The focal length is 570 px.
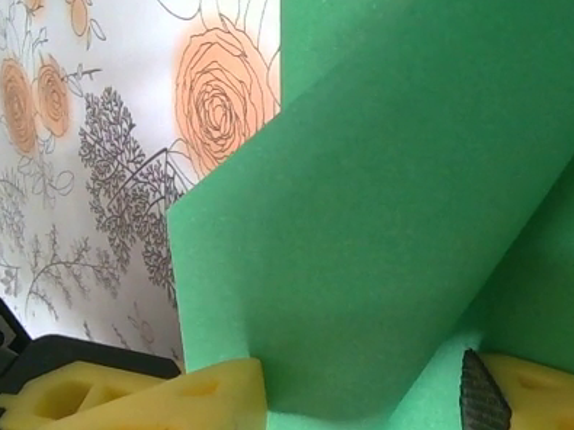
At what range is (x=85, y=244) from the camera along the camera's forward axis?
22.1cm

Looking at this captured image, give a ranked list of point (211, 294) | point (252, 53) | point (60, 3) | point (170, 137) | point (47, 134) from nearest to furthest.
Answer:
point (211, 294)
point (252, 53)
point (170, 137)
point (60, 3)
point (47, 134)

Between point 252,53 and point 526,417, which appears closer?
point 526,417

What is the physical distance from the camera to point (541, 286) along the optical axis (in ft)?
0.251

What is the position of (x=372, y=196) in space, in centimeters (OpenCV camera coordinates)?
(1.1, -0.2, 7.2)

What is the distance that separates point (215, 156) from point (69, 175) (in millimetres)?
99

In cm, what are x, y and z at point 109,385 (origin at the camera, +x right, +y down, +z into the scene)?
(-4.1, 3.9, 14.2)

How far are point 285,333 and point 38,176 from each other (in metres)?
0.189

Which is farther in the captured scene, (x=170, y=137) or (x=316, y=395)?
(x=170, y=137)

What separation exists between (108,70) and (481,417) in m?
0.142

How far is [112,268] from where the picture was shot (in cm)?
20.5

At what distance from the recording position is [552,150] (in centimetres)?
6.3

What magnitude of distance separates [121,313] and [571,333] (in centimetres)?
16.4

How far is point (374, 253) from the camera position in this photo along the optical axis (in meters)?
0.076

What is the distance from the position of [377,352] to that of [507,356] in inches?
0.79

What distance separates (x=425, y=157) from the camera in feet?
0.223

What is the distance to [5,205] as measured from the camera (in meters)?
0.292

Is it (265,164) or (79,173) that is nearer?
(265,164)

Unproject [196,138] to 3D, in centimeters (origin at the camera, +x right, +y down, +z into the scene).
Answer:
(-2.2, -1.9, 14.4)

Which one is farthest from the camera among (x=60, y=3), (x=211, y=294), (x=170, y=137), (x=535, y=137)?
(x=60, y=3)

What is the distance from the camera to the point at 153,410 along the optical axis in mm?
77

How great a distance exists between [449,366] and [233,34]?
0.081 metres

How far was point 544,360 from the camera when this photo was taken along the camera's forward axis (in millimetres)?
81
